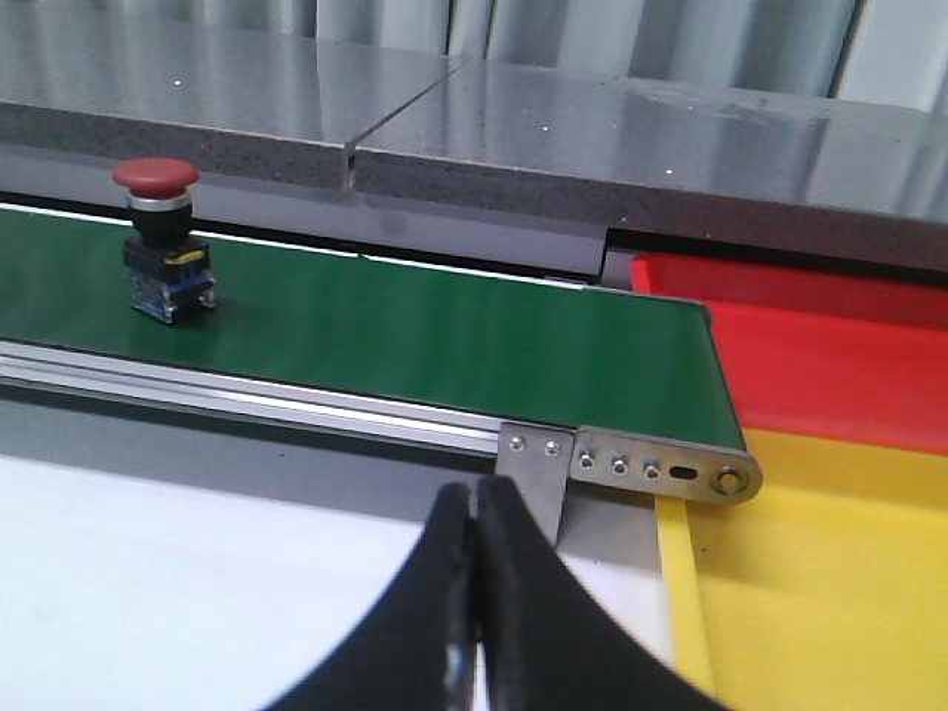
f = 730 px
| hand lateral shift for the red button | 148 millimetres to the left |
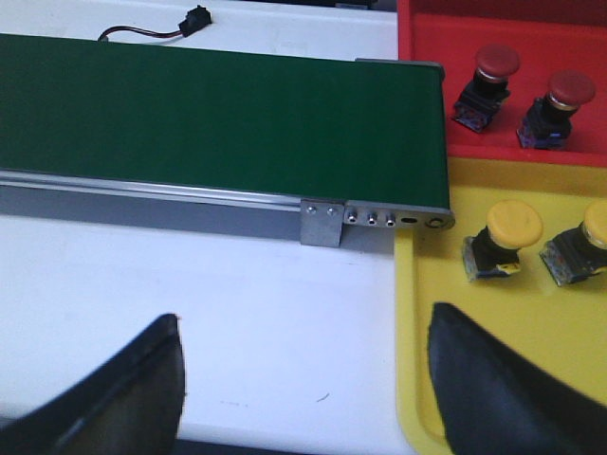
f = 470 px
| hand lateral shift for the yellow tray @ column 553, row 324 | 192 millimetres to the right |
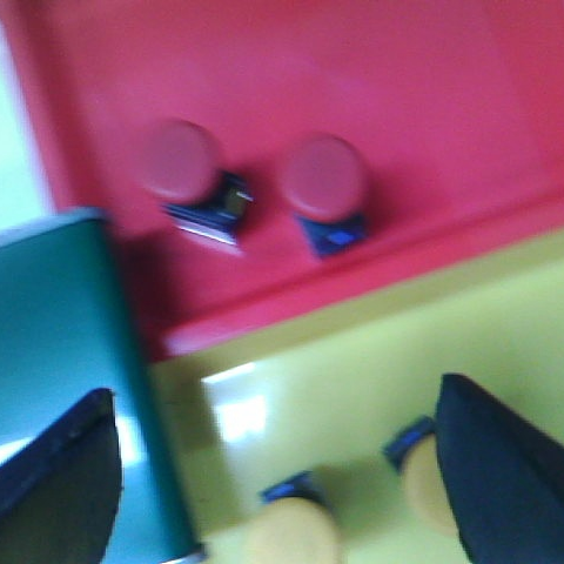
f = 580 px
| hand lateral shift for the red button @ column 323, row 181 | 18 millimetres to the right |
